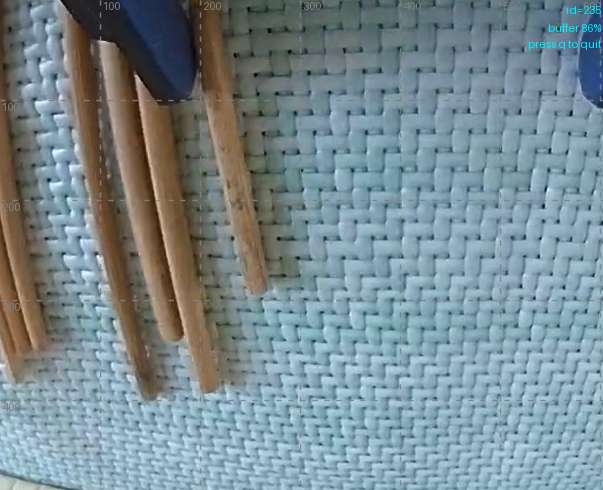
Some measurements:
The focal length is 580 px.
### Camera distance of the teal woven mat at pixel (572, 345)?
15.0cm

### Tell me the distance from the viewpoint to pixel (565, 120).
11.6cm

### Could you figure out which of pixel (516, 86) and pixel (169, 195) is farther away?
pixel (169, 195)

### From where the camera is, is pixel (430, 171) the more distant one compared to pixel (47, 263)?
no

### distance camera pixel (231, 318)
16.1cm

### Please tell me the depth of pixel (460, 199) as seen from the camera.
13.1cm

